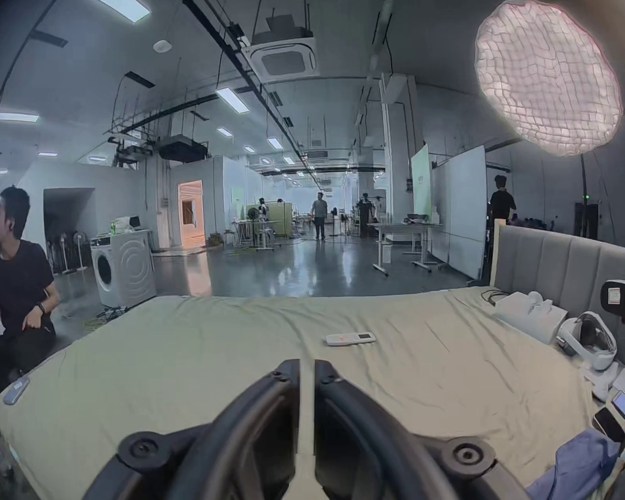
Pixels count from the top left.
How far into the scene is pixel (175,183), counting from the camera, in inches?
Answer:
It's about 262.3 inches away.
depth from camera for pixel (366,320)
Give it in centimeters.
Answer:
I'd estimate 80.8 centimeters.
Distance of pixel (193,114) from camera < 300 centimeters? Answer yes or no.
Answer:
no
